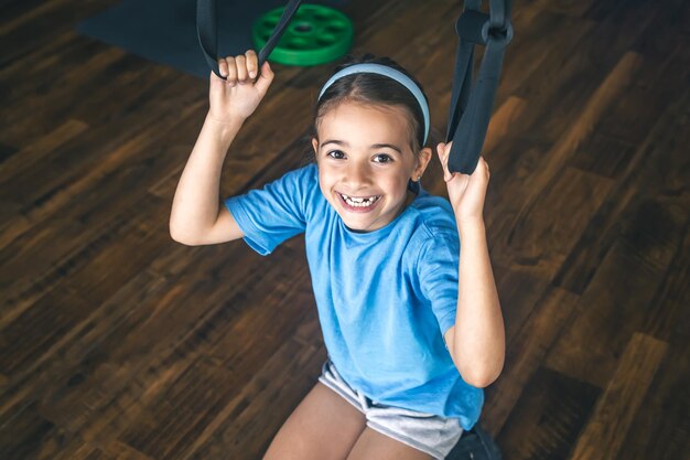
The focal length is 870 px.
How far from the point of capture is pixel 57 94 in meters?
2.51

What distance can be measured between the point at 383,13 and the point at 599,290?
4.62ft

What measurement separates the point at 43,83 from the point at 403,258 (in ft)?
5.56

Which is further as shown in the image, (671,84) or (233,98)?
(671,84)

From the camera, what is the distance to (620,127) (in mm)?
2439

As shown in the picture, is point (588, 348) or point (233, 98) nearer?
point (233, 98)

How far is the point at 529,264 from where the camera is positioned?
6.52ft

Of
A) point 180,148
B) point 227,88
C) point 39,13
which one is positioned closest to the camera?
point 227,88

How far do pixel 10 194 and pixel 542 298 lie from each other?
1.29 metres

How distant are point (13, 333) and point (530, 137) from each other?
141 cm

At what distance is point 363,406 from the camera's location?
141 cm

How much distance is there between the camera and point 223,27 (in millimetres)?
2789

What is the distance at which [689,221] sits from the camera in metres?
2.12

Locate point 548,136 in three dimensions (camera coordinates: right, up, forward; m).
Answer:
(0.56, 0.26, 2.40)

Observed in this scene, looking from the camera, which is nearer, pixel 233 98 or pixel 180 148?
pixel 233 98

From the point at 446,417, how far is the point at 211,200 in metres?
0.49

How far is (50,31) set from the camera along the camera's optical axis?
2.78 metres

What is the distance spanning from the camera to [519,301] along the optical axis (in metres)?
1.89

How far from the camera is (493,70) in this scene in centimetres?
88

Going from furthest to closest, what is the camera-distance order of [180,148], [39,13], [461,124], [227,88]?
[39,13] > [180,148] > [227,88] > [461,124]

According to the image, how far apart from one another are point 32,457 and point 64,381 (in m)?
0.17

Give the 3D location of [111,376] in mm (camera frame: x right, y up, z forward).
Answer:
(-458, -288, 1718)

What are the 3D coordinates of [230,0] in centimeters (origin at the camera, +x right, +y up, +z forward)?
(-39, 78, 298)
